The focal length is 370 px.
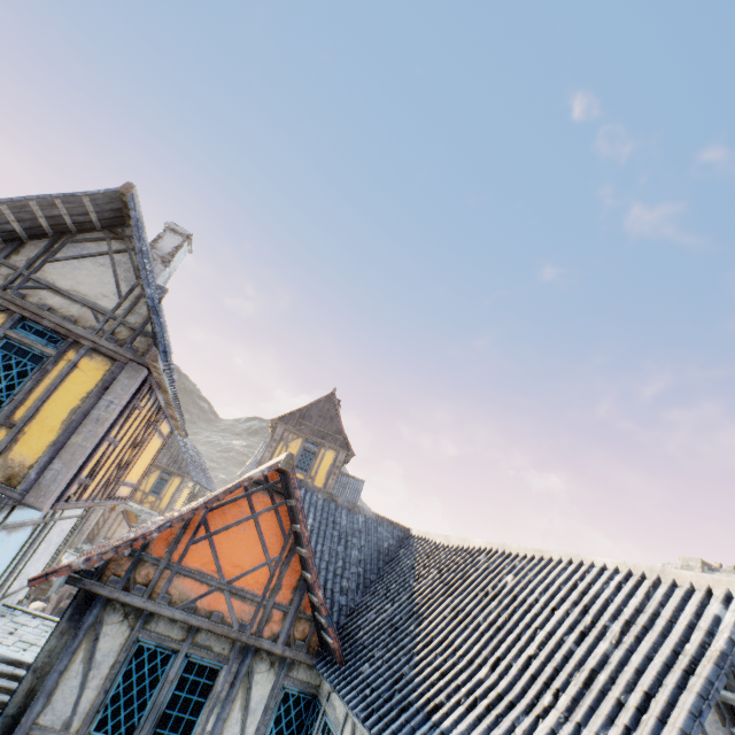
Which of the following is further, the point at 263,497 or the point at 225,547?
the point at 263,497

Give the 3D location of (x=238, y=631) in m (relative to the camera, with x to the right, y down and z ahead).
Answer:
(-2.22, 4.52, 6.31)

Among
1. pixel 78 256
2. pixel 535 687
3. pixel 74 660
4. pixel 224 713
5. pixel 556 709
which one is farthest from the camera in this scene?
pixel 78 256

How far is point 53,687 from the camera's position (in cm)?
564

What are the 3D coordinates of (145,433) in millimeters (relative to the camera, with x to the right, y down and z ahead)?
(-6231, 1852, 10305)

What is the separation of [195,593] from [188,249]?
1086 cm

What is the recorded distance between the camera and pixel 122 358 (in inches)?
300

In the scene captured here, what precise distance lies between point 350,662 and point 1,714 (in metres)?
5.29

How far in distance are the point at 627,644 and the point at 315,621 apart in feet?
16.4

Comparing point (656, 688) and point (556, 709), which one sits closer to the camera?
point (656, 688)

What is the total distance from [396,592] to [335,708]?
216cm

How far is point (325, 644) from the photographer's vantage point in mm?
6824

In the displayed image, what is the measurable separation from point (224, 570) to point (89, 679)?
2.42m

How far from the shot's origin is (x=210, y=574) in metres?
6.45

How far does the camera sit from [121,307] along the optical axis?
7.93 metres

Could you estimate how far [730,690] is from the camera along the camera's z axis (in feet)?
14.1

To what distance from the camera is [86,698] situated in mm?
5773

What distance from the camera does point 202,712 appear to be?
20.5 feet

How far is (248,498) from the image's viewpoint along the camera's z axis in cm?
701

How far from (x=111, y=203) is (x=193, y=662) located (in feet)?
29.6

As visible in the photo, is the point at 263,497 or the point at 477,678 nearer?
the point at 477,678

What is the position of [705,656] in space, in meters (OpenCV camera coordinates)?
(3.35, 2.86, 3.64)

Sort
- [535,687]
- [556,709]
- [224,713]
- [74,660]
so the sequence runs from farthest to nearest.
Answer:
[224,713] → [74,660] → [535,687] → [556,709]
